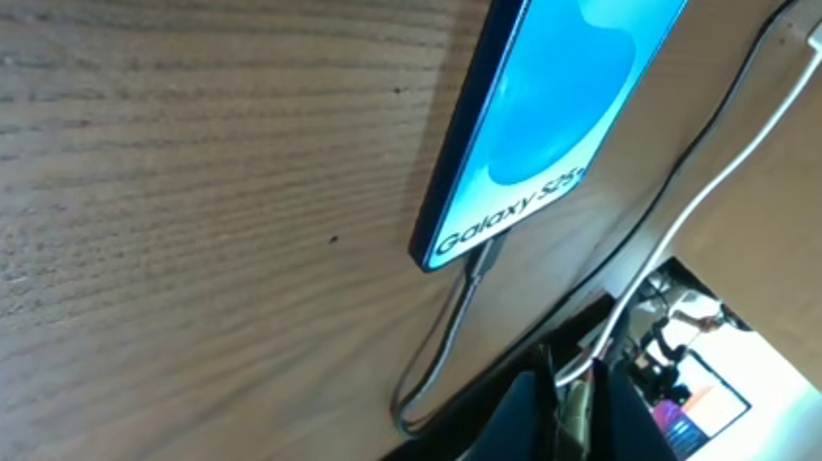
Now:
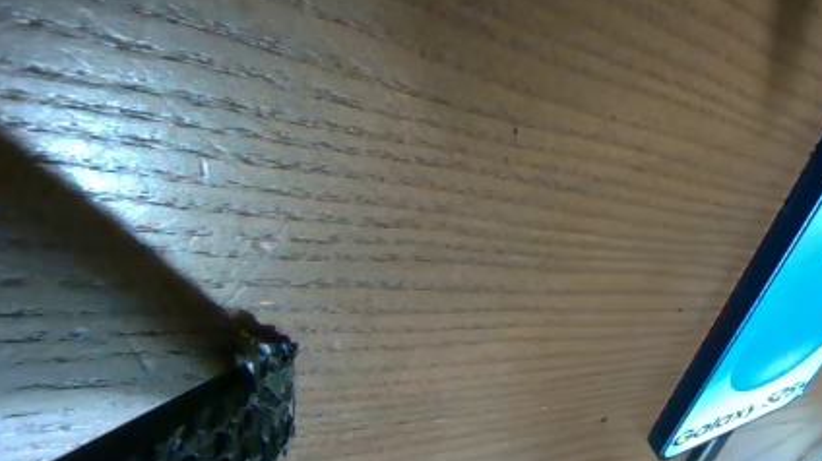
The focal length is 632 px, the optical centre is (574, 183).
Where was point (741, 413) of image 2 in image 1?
[514, 209]
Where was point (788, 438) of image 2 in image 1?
[582, 228]
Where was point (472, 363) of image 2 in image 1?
[28, 188]
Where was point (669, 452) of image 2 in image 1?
[434, 262]
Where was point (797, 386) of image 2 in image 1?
[574, 173]
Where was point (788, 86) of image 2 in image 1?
out of view
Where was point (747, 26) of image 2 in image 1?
out of view
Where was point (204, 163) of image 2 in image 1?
out of view
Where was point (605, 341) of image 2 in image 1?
[288, 139]
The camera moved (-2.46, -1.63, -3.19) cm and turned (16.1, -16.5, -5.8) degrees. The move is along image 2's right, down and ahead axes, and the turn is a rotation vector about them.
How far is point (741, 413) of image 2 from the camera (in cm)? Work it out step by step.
In image 1: (514, 209)
Lens distortion: small
With the camera's turn undone = (514, 209) rotated by (-16.1, 16.5, 5.8) degrees = (688, 400)
Disparity in x = 688 - 741 = -53 px
Pixels from centre = 688 - 574 = 114 px
Depth = (focal length * move right - pixels from centre * move ahead) / disparity = (632 * (-2.46) - 114 * (-3.19)) / (-53) = (-1554.72 - (-363.66)) / (-53) = -1191.06 / (-53) = 22.5 cm
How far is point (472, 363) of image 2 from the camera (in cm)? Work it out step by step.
In image 1: (28, 188)
Lens distortion: too large to triangulate
Depth: about 12.4 cm
